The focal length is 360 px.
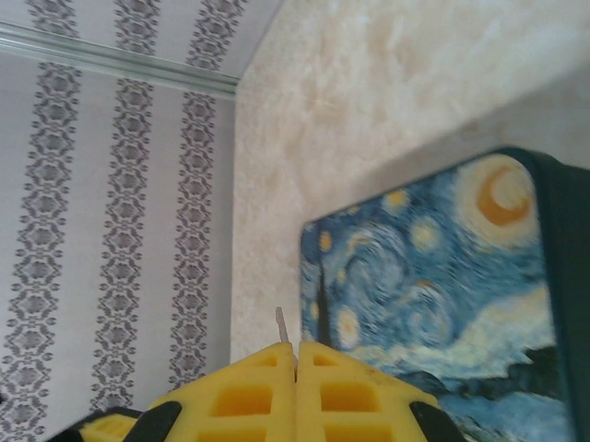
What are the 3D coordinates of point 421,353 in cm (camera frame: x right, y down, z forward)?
(5.3, 5.3, 15.0)

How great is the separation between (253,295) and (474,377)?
487 mm

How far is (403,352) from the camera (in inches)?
6.27

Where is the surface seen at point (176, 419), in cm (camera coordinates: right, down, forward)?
(-1.9, 3.2, 5.9)

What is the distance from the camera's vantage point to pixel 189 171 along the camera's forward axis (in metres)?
0.777

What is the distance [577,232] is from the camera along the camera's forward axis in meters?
0.111

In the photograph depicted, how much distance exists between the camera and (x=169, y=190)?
75.4cm

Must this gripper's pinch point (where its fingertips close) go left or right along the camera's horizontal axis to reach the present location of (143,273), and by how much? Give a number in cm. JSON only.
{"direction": "left", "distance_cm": 29.8}

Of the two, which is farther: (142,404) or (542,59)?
(142,404)

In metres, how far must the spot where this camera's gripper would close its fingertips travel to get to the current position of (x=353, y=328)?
0.109

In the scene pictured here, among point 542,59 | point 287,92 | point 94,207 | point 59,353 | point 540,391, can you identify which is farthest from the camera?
point 94,207

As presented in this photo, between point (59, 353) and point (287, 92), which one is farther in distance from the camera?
point (59, 353)

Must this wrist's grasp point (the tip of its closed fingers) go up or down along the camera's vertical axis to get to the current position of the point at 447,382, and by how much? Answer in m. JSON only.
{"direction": "down", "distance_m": 0.025}

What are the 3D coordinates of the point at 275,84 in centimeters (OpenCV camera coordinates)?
(-3.1, -21.7, 55.8)

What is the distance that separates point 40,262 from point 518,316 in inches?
29.28

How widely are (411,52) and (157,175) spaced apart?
60.3 centimetres

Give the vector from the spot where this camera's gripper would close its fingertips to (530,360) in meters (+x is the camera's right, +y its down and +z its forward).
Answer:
(0.071, 0.006, 0.016)

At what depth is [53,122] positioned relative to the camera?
2.234 feet

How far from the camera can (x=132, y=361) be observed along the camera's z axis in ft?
2.217

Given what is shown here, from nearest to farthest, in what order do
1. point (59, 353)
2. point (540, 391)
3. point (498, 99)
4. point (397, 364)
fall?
point (540, 391) → point (397, 364) → point (498, 99) → point (59, 353)

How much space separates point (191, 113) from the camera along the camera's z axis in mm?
798

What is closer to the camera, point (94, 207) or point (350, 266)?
point (350, 266)

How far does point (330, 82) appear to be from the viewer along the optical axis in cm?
39.5

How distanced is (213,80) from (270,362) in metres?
0.824

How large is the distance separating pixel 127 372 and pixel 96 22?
0.645 m

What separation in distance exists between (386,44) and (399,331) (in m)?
0.251

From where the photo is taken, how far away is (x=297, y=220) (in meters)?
0.451
